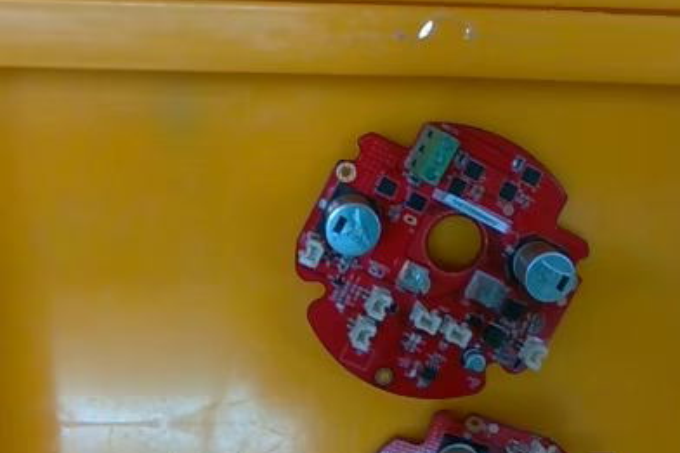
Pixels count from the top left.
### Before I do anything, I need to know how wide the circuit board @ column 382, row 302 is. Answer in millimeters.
91 millimeters.

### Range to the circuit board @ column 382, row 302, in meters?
0.214 meters.

